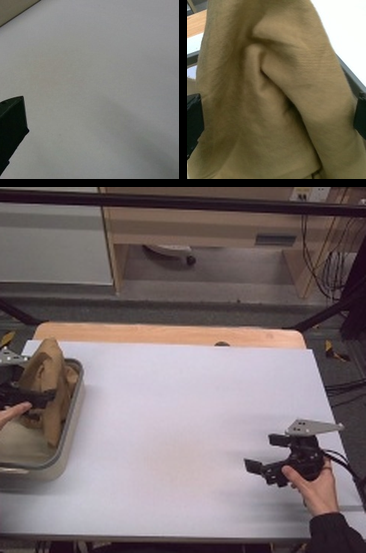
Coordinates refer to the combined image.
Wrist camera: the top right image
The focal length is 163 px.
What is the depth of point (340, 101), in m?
0.089
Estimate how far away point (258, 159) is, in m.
0.116
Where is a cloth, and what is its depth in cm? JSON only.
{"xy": [271, 97], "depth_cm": 10.2}
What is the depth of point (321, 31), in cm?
8.6
